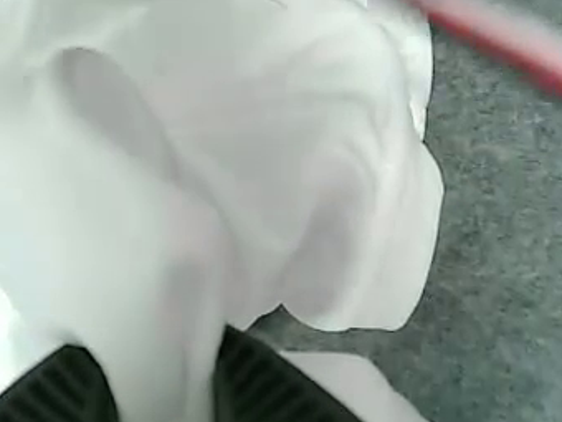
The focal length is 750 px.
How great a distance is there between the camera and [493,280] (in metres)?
0.249

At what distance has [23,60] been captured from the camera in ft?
0.703

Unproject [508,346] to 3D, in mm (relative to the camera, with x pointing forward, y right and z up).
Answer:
(258, 73, -44)

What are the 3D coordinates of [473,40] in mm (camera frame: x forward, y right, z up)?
(224, 55, 49)

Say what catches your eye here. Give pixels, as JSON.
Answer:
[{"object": "white shirt", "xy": [223, 144]}]

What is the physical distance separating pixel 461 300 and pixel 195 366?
143 millimetres

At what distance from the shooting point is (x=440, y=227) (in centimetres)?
24.2

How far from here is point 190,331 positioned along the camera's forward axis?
127 millimetres

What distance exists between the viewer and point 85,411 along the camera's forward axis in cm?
10.7

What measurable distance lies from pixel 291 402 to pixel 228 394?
0.038 ft

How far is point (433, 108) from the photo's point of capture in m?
0.230

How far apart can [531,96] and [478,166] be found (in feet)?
0.081

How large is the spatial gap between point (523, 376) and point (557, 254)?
4.4cm

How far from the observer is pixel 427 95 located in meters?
0.227

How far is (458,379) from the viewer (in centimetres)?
26.2
